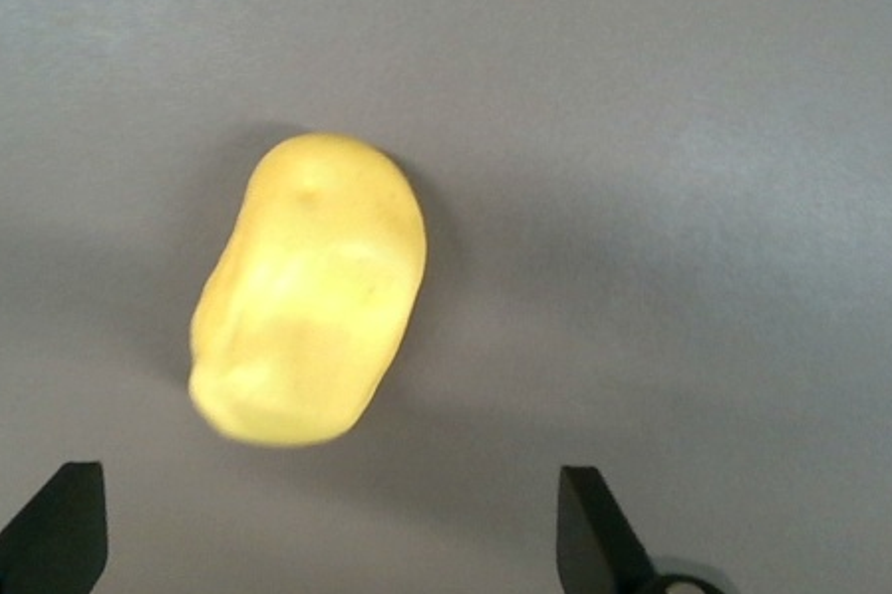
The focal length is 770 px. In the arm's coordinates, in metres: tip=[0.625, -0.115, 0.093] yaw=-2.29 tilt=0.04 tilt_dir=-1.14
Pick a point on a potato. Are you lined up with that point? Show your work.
Potato: pixel (312, 291)
Where the gripper would land: (342, 438)
Gap right in the image ≈ -0.006 m
Gap up in the image ≈ 0.044 m
Image right, in the arm's axes = (cos(yaw), sin(yaw)) = (cos(-2.29), sin(-2.29)) = (-0.659, -0.752)
Image up, in the arm's axes = (-sin(yaw), cos(yaw)) = (0.752, -0.659)
Move = gap right × image right + gap up × image up = -0.006 × (-0.659, -0.752) + 0.044 × (0.752, -0.659) = (0.037, -0.024) m
Goal = tip + move = (0.625, -0.115) + (0.037, -0.024) = (0.662, -0.139) m
Length of the move = √(0.037² + (-0.024)²) = 0.044 m
Lined up (within 0.02 m)? 0.044 ≥ 0.02, so no
